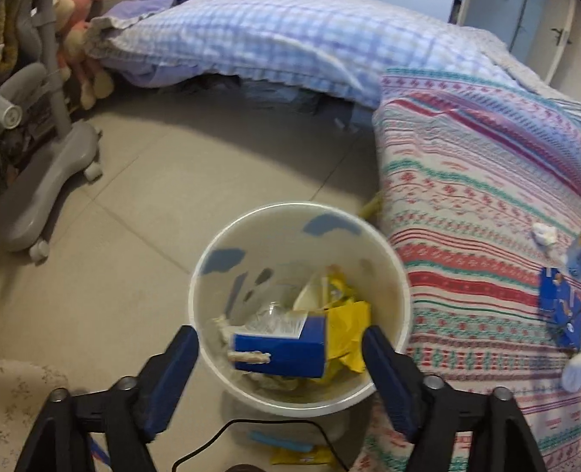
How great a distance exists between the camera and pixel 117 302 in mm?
475

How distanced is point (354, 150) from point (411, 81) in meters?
0.36

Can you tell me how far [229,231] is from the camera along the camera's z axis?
222 millimetres

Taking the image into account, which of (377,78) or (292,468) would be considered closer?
(292,468)

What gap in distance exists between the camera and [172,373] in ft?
0.24

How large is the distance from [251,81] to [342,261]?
76.2 centimetres

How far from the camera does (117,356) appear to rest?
0.41 meters

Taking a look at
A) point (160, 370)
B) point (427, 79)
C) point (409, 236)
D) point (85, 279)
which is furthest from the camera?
point (85, 279)

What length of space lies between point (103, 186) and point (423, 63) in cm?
89.0

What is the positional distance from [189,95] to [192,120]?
0.756ft

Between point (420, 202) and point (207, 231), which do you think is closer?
point (420, 202)

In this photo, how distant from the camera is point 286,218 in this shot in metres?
0.25

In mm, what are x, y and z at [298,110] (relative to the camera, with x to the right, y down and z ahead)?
(29, -434, 836)

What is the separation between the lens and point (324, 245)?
274 mm

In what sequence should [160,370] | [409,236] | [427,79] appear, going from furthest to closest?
[427,79] → [409,236] → [160,370]

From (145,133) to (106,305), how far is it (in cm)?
62.9

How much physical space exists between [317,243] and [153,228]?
47.2 cm

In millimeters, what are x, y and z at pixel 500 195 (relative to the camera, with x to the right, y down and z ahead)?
(269, -59, 257)

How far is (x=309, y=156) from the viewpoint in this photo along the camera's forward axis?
72.2 centimetres

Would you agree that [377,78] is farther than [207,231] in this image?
No

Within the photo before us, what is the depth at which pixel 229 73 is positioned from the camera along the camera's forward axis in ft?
1.97

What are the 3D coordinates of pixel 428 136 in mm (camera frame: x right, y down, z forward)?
(188, -140, 309)

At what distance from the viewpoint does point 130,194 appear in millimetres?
640
